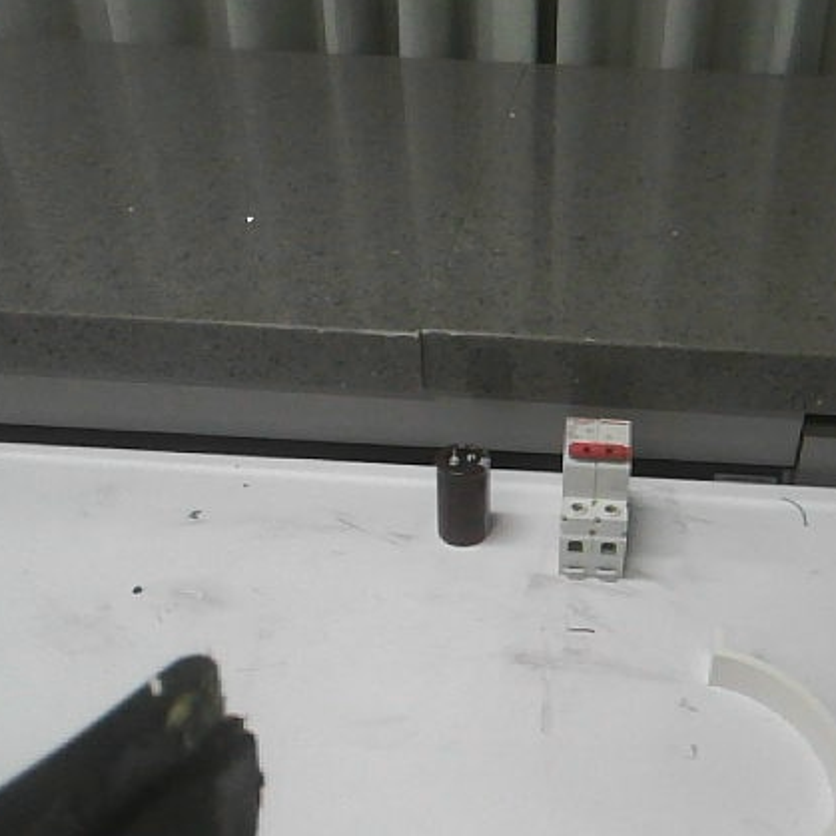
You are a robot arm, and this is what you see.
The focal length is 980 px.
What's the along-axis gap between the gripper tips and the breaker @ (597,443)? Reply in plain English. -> Ignoring sideways offset, the breaker @ (597,443) is ahead of the fingertips along the approach axis by 382 mm.
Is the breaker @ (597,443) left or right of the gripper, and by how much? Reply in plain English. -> The lateral shift required before the jaws line up with the breaker @ (597,443) is 24 mm right.
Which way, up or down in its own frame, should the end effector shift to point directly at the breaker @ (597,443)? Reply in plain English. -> To aim directly at the breaker @ (597,443), the end effector must shift, in its own frame, down.
